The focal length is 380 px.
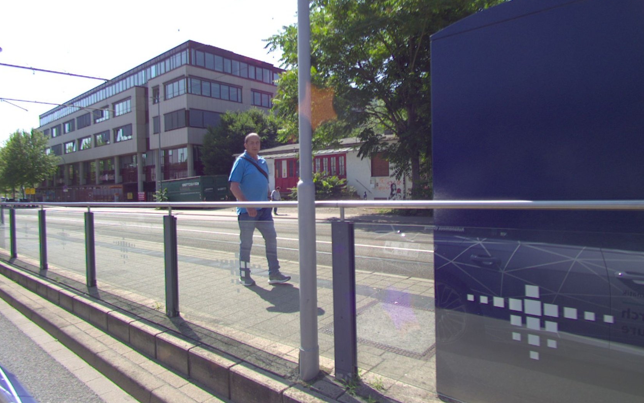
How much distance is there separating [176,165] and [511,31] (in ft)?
154

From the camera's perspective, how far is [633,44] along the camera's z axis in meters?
1.50

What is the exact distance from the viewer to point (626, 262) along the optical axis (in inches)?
233

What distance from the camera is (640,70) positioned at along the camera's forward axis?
149cm

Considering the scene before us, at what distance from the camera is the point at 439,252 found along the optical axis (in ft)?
24.0

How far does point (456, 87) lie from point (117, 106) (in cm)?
5961

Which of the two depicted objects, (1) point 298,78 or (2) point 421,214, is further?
(2) point 421,214

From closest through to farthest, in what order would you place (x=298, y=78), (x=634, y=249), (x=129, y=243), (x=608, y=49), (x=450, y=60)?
1. (x=608, y=49)
2. (x=450, y=60)
3. (x=298, y=78)
4. (x=634, y=249)
5. (x=129, y=243)

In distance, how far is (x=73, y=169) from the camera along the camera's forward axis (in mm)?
68429

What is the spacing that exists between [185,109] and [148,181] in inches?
543

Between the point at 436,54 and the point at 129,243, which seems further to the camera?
the point at 129,243

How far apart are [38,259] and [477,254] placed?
7912 millimetres

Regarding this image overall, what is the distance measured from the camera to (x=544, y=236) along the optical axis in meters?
9.02

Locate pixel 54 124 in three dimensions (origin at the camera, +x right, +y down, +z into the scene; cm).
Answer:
(-5116, -1434, 7177)

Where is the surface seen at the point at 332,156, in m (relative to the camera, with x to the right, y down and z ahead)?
(0.70, -3.14, 27.64)

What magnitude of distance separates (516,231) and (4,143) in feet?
259

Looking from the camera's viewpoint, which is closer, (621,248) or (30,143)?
(621,248)

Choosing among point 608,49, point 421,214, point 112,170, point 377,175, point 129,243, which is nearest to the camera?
point 608,49

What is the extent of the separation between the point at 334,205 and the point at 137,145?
2093 inches

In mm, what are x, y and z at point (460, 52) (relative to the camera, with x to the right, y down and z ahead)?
(682, -711, 1891)

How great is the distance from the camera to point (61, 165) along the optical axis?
229 feet

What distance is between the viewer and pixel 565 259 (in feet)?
20.3

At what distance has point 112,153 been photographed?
178 feet
